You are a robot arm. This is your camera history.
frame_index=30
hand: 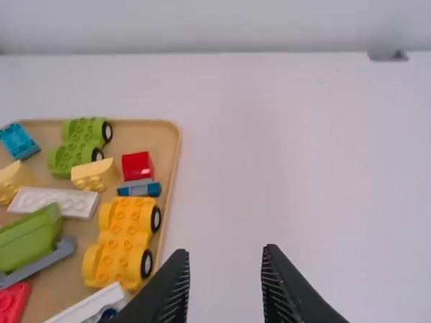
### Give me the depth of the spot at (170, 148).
0.379 metres

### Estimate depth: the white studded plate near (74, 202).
0.322 metres

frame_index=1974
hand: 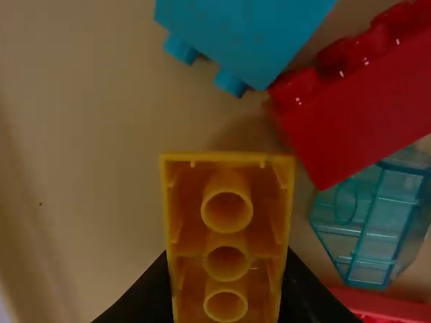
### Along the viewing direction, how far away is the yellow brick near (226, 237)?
0.073 metres

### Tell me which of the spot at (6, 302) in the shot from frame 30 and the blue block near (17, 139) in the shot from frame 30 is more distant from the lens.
the blue block near (17, 139) in the shot from frame 30

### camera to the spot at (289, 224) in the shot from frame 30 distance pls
0.306 metres

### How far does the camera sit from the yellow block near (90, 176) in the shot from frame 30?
0.321 metres

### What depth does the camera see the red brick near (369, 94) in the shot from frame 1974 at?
0.058 metres

